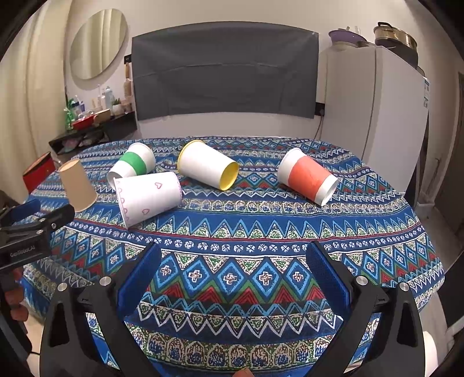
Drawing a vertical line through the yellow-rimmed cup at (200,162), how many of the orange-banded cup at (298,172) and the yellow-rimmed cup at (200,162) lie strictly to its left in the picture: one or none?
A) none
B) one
A)
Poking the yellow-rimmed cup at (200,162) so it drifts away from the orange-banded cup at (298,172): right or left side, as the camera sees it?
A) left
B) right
B)
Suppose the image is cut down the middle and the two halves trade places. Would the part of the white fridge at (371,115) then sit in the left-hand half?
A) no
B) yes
B)
